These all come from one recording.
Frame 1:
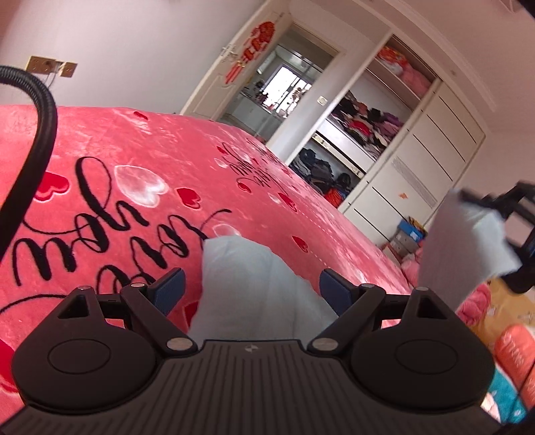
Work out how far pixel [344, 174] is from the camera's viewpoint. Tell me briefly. 2.61 metres from the camera.
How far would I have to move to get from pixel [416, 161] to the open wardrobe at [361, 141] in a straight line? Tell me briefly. Estimated: 0.65 metres.
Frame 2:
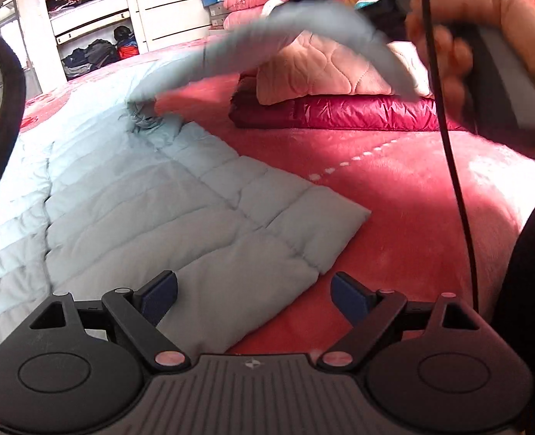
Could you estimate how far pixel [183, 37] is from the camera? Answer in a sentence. Its depth is about 2.14 metres.
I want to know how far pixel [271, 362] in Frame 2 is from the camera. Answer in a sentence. The camera is 0.06 metres from pixel [271, 362] in Frame 2.
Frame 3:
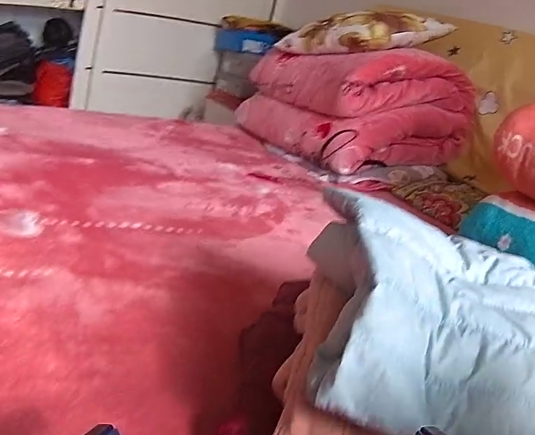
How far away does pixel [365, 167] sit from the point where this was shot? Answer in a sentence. I'd estimate 1.25 metres.
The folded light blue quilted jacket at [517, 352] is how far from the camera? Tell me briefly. About 0.24 metres from the camera.
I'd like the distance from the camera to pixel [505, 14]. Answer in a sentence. The depth is 1.50 metres.
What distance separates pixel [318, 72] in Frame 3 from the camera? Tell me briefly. Approximately 1.34 metres.
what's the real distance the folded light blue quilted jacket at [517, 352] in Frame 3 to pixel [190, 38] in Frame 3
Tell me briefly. About 2.45 metres.
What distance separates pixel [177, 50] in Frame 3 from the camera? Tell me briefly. Roughly 2.46 metres from the viewpoint.
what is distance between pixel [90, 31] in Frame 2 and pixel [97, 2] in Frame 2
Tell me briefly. Straight line: 0.27 metres.
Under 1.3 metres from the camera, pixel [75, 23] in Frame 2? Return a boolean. false
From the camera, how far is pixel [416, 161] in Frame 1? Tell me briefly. 2.24 metres from the camera.
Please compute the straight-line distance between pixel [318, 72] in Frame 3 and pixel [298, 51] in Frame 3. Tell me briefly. Around 0.19 metres, point to point.
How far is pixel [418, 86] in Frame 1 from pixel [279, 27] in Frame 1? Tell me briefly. approx 1.69 metres
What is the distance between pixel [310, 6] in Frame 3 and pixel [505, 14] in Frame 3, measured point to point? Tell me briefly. Straight line: 1.09 metres.
